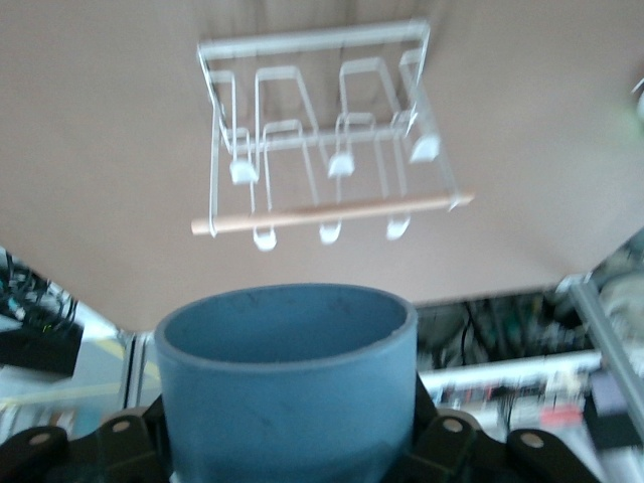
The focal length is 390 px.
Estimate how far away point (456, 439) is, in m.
0.103
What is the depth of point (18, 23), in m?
0.346
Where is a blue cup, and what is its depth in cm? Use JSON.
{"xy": [288, 376], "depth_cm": 8.9}
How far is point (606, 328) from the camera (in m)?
0.960
